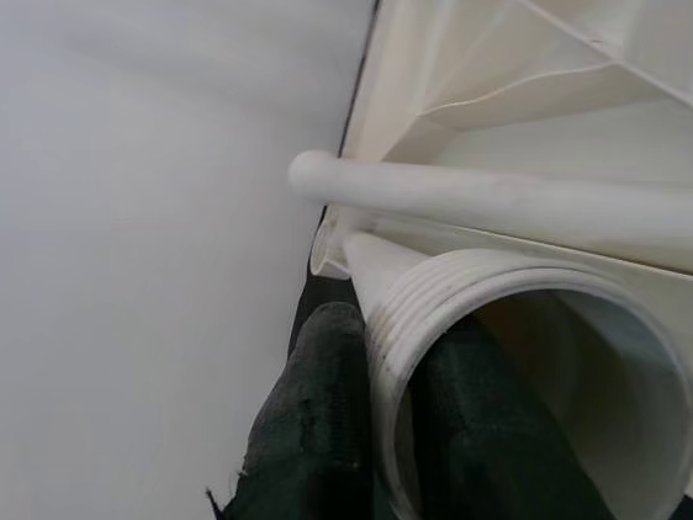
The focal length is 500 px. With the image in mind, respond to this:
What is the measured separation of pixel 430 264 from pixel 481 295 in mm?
13

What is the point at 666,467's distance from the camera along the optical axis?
0.074 metres

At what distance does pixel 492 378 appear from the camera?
62 mm

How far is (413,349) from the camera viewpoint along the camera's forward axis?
0.069 m

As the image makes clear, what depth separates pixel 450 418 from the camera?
2.39 inches

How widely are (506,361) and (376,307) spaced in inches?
0.93

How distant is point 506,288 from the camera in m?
0.071

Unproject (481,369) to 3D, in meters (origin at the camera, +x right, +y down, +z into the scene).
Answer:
(0.017, 0.014, 0.064)

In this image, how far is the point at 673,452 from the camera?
0.074 meters

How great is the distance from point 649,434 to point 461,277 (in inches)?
1.56

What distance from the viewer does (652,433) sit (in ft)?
0.255

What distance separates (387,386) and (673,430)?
0.145 feet

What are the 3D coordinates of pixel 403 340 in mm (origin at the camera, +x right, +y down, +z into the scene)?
(8, 11, 71)

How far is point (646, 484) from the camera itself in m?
0.075
